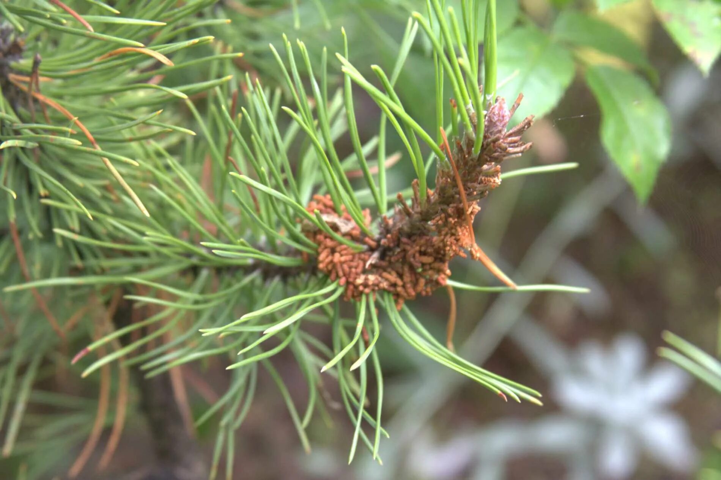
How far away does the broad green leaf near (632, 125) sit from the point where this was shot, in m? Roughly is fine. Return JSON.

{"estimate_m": 0.26}

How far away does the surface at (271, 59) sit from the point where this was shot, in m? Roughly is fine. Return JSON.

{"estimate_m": 0.29}

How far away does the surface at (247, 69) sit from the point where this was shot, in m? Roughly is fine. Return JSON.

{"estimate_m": 0.29}

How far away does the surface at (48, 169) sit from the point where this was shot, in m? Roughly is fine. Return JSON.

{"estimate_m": 0.23}

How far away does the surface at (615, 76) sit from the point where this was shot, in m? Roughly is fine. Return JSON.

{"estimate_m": 0.27}

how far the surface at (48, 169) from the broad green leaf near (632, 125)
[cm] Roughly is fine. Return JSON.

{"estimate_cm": 17}

